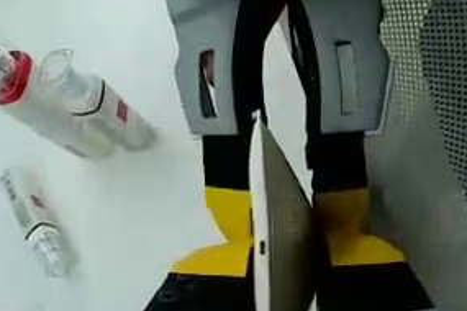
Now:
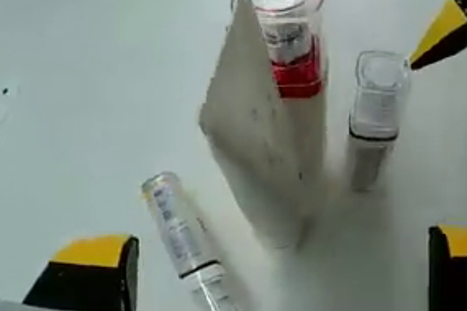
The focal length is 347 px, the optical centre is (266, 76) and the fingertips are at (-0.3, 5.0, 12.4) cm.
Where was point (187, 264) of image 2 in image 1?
[27, 229]
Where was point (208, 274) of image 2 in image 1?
[38, 234]
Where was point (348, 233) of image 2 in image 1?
[133, 174]
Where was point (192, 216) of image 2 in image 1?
[26, 193]
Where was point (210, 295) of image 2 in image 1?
[40, 248]
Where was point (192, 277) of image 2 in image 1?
[30, 238]
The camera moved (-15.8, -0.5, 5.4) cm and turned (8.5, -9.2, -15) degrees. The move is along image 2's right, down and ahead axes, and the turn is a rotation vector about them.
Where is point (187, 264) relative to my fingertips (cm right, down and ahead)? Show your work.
Match in image 1: (27, 229)
Lens distortion: too large to triangulate
Depth: about 19.7 cm
Right of the camera: about -5.1 cm
Down from the camera: about 12.2 cm
From the fingertips = (right, down, depth) - fingertips = (-5.1, 12.2, 19.7) - (-0.3, 5.0, 12.4) = (-4.8, 7.2, 7.3) cm
Between the fingers? no
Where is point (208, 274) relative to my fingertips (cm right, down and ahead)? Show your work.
Match in image 1: (38, 234)
Lens distortion: too large to triangulate
Depth: about 19.3 cm
Right of the camera: about -3.7 cm
Down from the camera: about 12.6 cm
From the fingertips = (right, down, depth) - fingertips = (-3.7, 12.6, 19.3) - (-0.3, 5.0, 12.4) = (-3.4, 7.6, 6.9) cm
Between the fingers? no
